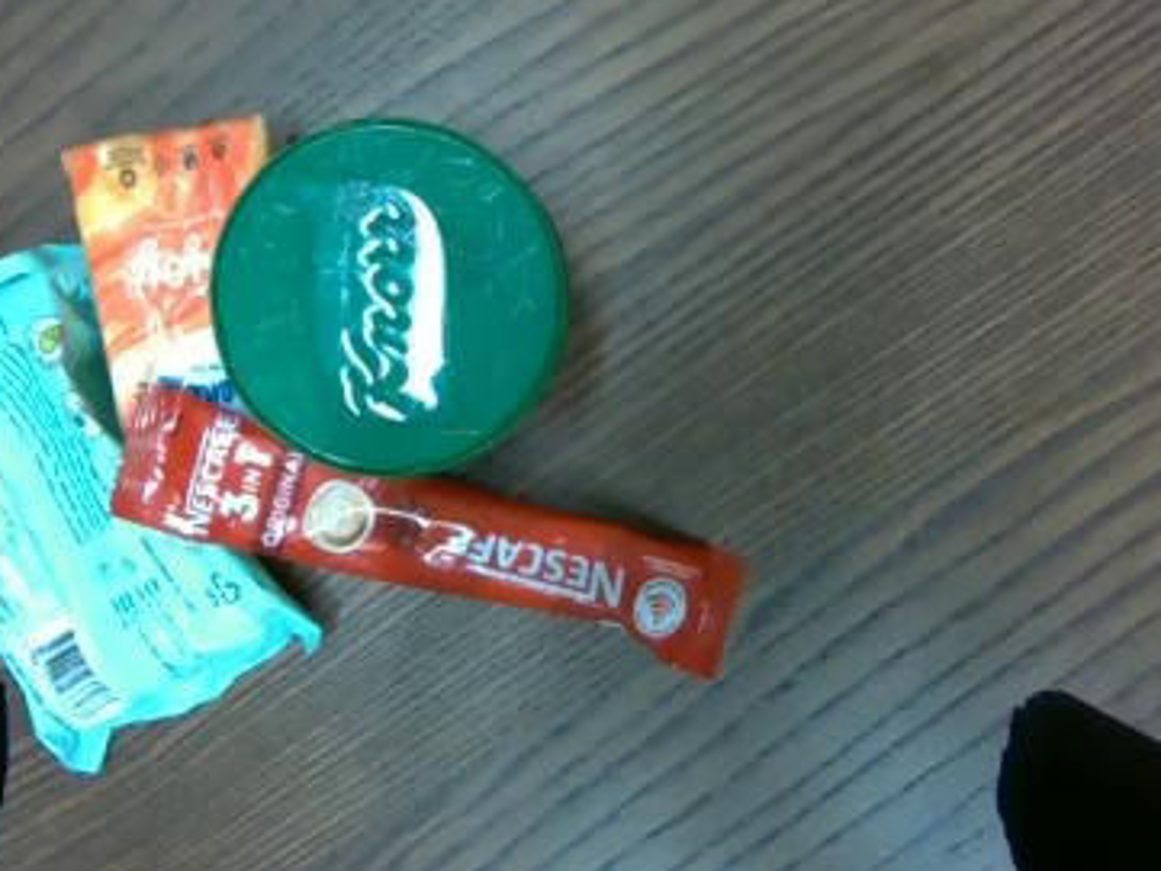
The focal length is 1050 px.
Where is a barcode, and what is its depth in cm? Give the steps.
Pixel: (72, 679)
Edges: (49, 641), (96, 714)
Size in the image = sqrt((96 - 49)^2 + (714 - 641)^2) = 87 px
Actual size ≈ 2.2 cm
Distance = focal length * actual size / size in the image = 1050 * 2.2 / 87 = 26.6 cm
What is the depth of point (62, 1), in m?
0.274
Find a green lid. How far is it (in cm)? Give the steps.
Pixel: (384, 278)
Edges: (262, 171), (514, 424)
Size in the image = sqrt((514 - 262)^2 + (424 - 171)^2) = 357 px
Actual size ≈ 6.6 cm
Distance = focal length * actual size / size in the image = 1050 * 6.6 / 357 = 19.4 cm
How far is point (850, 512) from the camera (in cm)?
27.2
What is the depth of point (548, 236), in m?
0.187
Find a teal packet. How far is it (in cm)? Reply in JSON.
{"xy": [127, 618], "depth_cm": 26.0}
